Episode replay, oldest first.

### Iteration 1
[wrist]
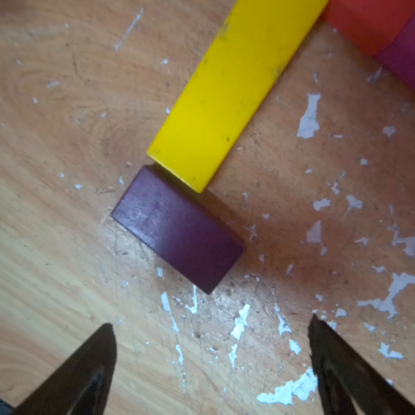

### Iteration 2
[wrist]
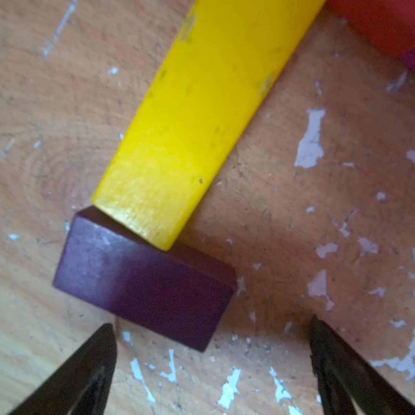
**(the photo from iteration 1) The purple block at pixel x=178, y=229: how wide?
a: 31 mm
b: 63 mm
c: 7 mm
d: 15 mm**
a

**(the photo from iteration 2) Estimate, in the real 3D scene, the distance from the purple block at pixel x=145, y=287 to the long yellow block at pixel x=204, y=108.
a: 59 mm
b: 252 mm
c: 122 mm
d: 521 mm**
a

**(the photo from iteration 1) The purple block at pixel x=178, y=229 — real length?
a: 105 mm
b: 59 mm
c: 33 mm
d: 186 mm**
b

